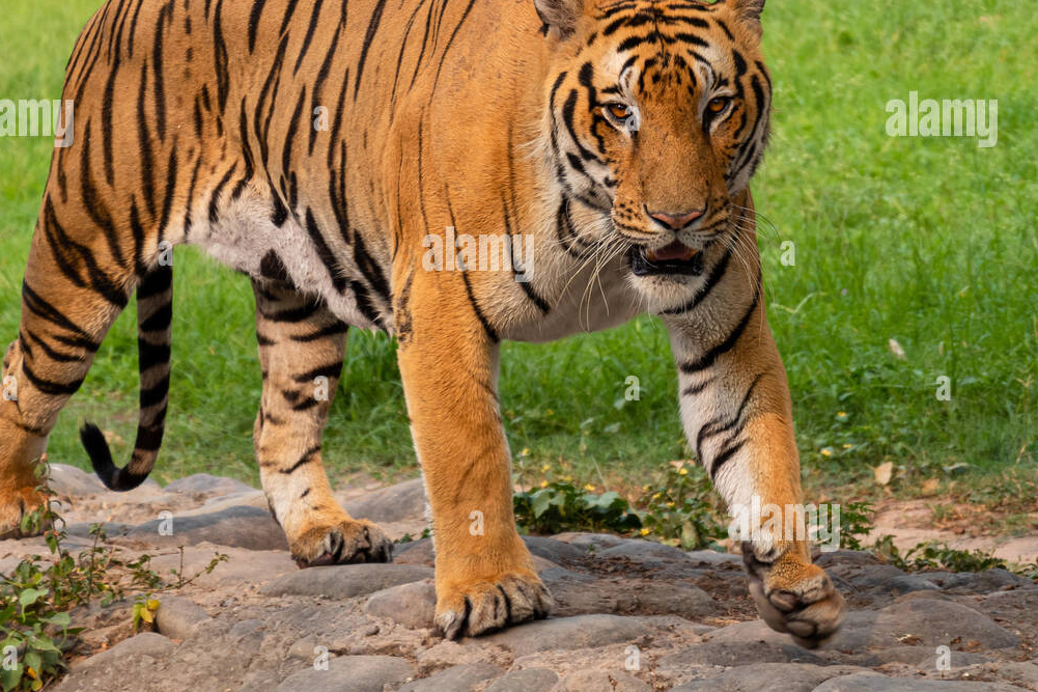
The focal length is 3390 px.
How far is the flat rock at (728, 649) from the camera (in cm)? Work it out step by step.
Opposite edges: (658, 665), (816, 655)
Actual span ~ 32.4 cm
Span in the image = sqrt((816 - 658)**2 + (665 - 655)**2) = 158 px
Distance from the camera = focal length * actual span / span in the image = 3390 * 32.4 / 158 = 695.2 cm
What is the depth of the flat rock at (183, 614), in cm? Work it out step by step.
Opposite edges: (155, 618), (211, 618)
Actual span ~ 12.6 cm
Span in the image = 211 - 155 = 56 px
Distance from the camera = focal length * actual span / span in the image = 3390 * 12.6 / 56 = 762.8 cm
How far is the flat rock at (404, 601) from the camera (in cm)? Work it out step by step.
Opposite edges: (364, 605), (435, 605)
Actual span ~ 15.7 cm
Span in the image = 435 - 364 = 71 px
Distance from the camera = focal length * actual span / span in the image = 3390 * 15.7 / 71 = 749.6 cm
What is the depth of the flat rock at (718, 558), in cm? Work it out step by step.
Opposite edges: (687, 555), (743, 565)
Actual span ~ 15.2 cm
Span in the image = sqrt((743 - 687)**2 + (565 - 555)**2) = 57 px
Distance from the camera = focal length * actual span / span in the image = 3390 * 15.2 / 57 = 904.0 cm
